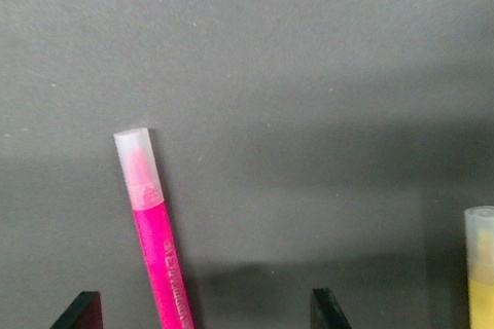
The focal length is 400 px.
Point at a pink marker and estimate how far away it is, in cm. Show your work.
Position in the image: (134, 146)
Opposite edges: (144, 259), (175, 252)
Apparent size = √((175 − 144)² + (259 − 252)²) = 32 px
Actual size ≈ 1.5 cm
Depth = focal length × actual size ÷ apparent size = 400 × 1.5 ÷ 32 = 18.8 cm
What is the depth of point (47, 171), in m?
0.19
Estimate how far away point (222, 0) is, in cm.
17.0
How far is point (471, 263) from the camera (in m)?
0.19
